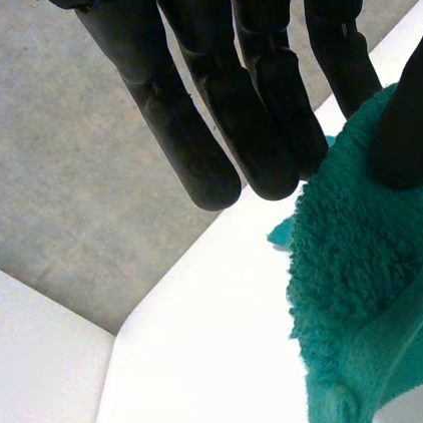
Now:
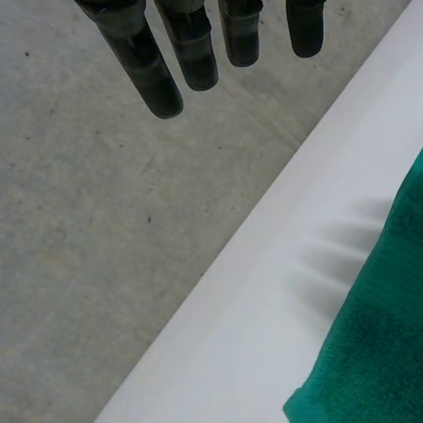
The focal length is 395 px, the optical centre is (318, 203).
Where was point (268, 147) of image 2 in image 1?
[316, 79]
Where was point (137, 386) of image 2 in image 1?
[201, 251]
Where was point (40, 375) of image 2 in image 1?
[129, 235]
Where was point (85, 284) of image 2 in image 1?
[164, 172]
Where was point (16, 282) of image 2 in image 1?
[115, 163]
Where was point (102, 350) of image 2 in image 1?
[173, 224]
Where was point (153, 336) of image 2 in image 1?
[211, 220]
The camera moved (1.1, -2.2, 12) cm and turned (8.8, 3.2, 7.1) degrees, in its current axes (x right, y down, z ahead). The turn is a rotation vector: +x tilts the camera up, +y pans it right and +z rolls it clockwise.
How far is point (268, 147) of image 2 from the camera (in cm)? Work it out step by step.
In image 1: (316, 79)
Lens distortion: small
With the camera's turn undone = (316, 79) rotated by (-8.8, -3.2, -7.1) degrees = (283, 145)
Disparity in x = 283 − 268 = 15 px
Pixels from centre = 283 − 318 = -35 px
Depth = (focal length × move right − pixels from centre × move ahead) ÷ disparity = (395 × 1.1 − (-35) × 12) ÷ 15 = (434.5 − (-420)) ÷ 15 = 854.5 ÷ 15 = 57.0 cm
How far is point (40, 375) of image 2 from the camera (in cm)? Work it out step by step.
In image 1: (129, 235)
Lens distortion: small
With the camera's turn undone = (129, 235) rotated by (-8.8, -3.2, -7.1) degrees = (105, 325)
Disparity in x = 105 − 40 = 65 px
Pixels from centre = 105 − 318 = -213 px
Depth = (focal length × move right − pixels from centre × move ahead) ÷ disparity = (395 × 1.1 − (-213) × 12) ÷ 65 = (434.5 − (-2556)) ÷ 65 = 2990.5 ÷ 65 = 46.0 cm
